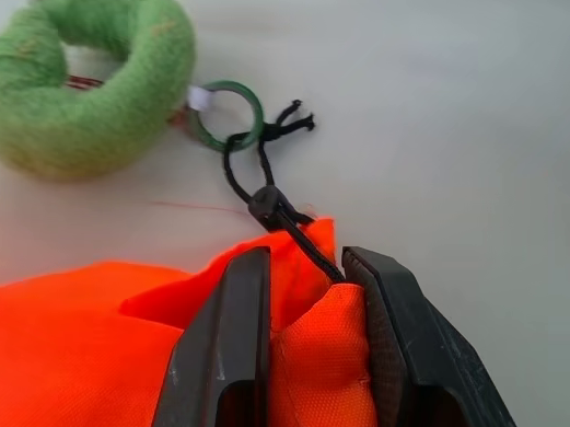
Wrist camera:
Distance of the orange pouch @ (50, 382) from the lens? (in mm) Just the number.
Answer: 81
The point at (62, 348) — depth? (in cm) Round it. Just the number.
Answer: 8
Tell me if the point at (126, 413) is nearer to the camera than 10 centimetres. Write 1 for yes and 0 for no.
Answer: 1
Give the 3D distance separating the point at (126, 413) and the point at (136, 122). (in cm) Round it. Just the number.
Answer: 8
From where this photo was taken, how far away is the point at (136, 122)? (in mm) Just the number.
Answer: 119
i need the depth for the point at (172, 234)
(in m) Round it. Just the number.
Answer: 0.12
